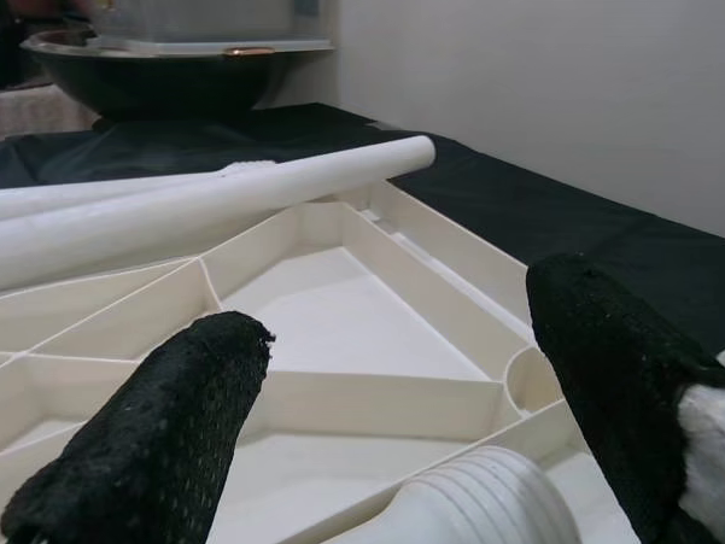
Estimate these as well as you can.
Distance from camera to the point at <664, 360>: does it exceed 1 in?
yes
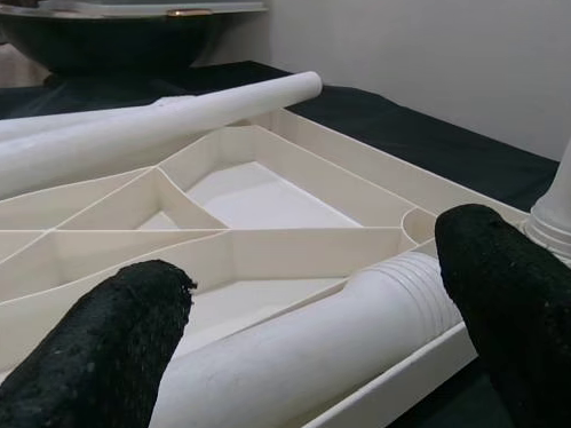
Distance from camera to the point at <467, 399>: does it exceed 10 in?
no
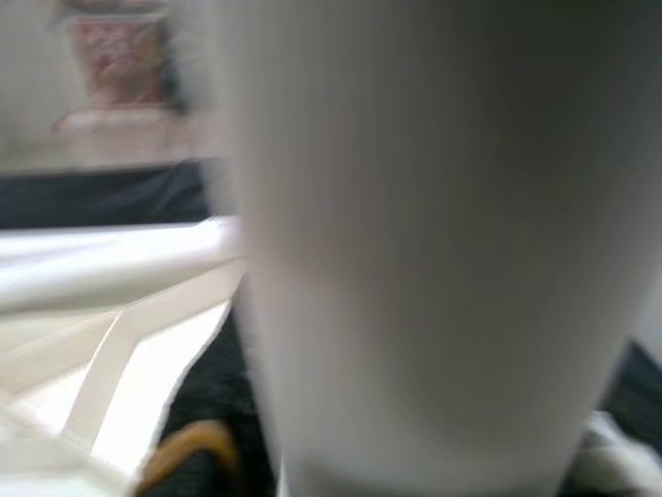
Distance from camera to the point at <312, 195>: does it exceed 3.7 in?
no
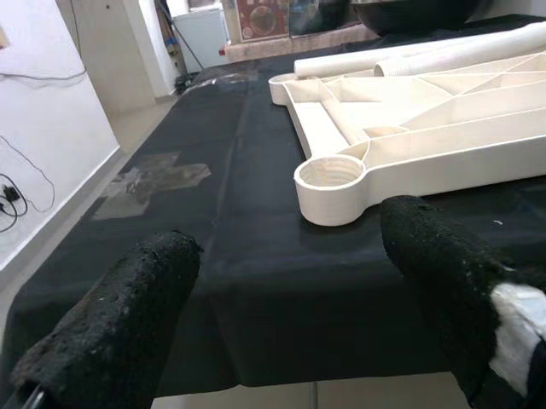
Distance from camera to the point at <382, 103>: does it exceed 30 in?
no
